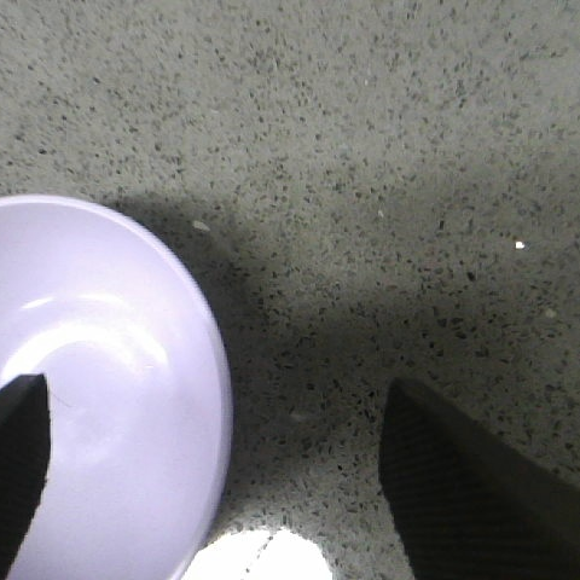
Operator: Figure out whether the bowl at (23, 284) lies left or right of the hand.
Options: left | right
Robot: left
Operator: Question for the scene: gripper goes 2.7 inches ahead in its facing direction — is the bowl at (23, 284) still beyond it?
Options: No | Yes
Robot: Yes
